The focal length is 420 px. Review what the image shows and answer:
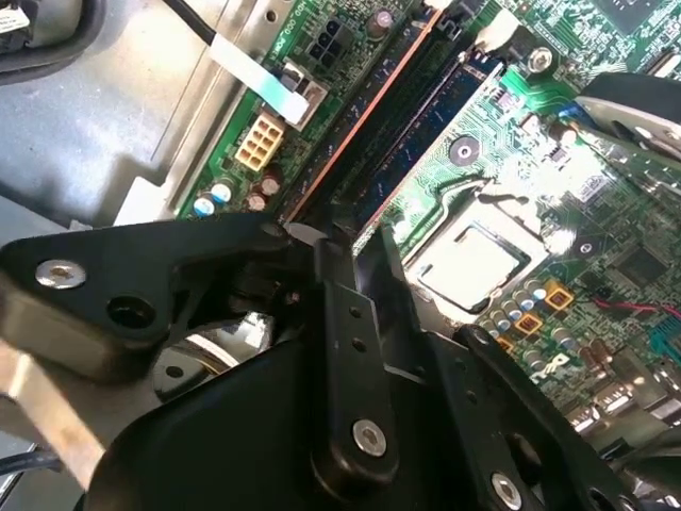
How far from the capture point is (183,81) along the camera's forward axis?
0.17 meters

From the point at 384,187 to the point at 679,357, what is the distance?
0.569 feet

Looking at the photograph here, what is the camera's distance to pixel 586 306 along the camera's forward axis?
0.668ft

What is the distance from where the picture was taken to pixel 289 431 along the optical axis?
6.6 centimetres

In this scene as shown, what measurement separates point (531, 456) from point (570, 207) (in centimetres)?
12.2

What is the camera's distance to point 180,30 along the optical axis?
157 millimetres

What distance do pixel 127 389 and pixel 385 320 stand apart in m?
0.07

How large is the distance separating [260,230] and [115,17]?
115mm

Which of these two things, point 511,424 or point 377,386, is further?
point 511,424

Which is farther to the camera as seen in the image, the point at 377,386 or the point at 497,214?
the point at 497,214

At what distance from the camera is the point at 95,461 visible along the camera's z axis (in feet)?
0.19

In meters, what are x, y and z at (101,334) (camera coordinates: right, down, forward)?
(-0.035, 0.012, 0.062)

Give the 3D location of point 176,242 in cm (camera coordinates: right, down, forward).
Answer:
(-3.4, -0.3, 8.7)

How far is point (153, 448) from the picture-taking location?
5.4 centimetres

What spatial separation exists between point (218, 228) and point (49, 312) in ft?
0.14

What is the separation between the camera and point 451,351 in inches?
3.74

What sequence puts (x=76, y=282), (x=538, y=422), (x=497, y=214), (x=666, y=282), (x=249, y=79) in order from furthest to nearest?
(x=666, y=282)
(x=497, y=214)
(x=249, y=79)
(x=538, y=422)
(x=76, y=282)

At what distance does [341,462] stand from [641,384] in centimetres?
22.1

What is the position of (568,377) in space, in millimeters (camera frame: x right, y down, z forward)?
(126, 67, 230)

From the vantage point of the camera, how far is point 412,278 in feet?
0.62

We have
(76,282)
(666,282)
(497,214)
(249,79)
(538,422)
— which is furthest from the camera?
(666,282)

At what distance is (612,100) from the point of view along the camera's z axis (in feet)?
0.38

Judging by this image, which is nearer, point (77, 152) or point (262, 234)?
point (262, 234)
